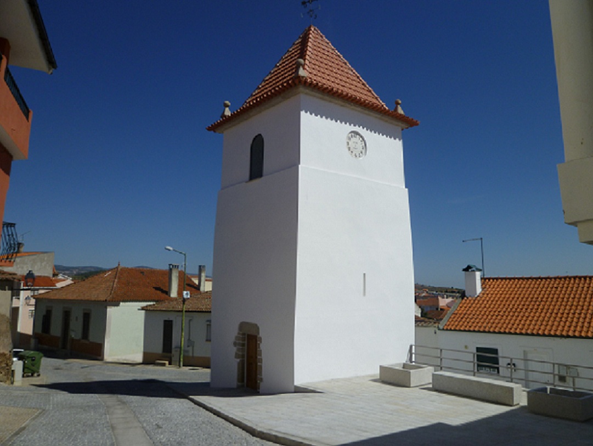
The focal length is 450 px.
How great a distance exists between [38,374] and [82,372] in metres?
3.00

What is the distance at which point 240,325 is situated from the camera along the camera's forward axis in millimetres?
12625

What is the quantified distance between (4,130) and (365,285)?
29.2ft

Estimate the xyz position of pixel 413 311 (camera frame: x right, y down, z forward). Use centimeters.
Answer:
(341, 257, 1321)

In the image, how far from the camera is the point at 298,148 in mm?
11688

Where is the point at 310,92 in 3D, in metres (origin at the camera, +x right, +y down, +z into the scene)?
(0.36, -3.45, 11.95)

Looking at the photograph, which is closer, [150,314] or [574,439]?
[574,439]

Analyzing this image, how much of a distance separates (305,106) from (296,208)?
2786 millimetres

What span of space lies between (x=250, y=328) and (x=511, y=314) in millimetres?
10449

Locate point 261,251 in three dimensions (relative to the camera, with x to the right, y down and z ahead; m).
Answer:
(-0.94, 0.78, 12.26)

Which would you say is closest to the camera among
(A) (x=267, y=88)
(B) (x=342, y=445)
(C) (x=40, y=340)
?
(B) (x=342, y=445)

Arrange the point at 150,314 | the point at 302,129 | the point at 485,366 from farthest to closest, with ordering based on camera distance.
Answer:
the point at 150,314 → the point at 485,366 → the point at 302,129

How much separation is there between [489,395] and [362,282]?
424 cm

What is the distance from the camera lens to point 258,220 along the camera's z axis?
41.2 feet

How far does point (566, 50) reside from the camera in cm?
404

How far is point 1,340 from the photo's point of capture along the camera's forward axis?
1416cm

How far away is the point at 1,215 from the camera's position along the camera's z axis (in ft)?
29.1

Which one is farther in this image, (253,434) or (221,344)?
(221,344)

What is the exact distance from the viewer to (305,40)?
14.4 metres

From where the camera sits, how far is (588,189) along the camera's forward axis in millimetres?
3658

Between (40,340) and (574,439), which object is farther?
(40,340)

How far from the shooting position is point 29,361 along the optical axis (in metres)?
18.1

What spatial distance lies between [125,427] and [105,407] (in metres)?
2.43
